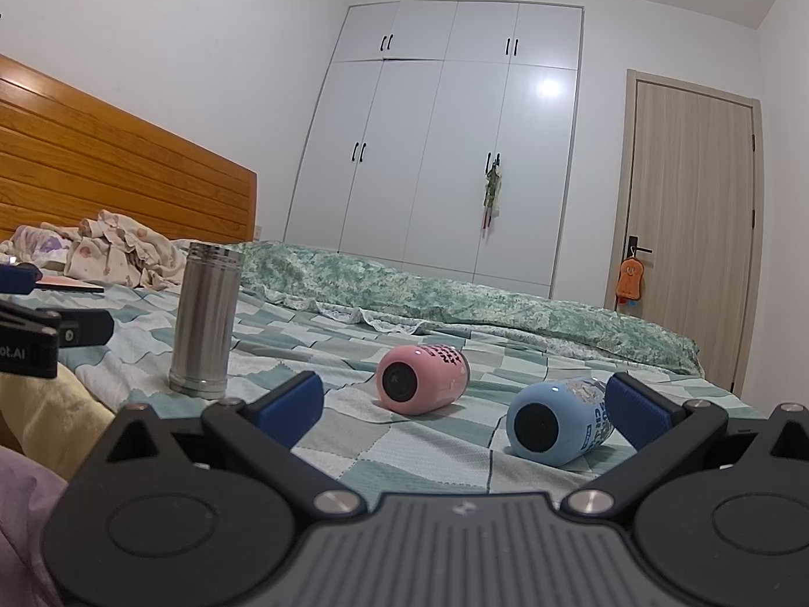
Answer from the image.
Q: Does moving the blue cup near (559, 419) rightward, as the camera sees it, eat into the gap between it and the pink cup near (421, 378)?
1. no
2. yes
A: 1
Q: Is the blue cup near (559, 419) neither left of the centre nor in the exact middle of the photo?
1. yes
2. no
A: 1
